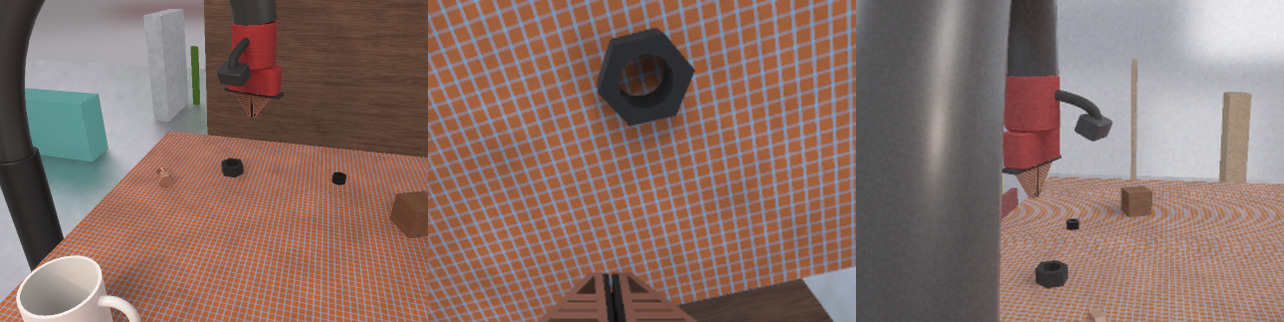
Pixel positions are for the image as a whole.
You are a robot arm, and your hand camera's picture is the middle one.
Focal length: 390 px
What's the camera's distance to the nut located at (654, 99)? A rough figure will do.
Approximately 19 centimetres
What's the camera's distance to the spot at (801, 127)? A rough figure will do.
Approximately 23 centimetres
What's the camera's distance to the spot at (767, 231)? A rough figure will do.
Approximately 25 centimetres
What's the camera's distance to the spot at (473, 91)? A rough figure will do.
Approximately 19 centimetres
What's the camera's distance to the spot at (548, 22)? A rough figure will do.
Approximately 18 centimetres
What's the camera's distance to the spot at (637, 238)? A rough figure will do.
Approximately 24 centimetres
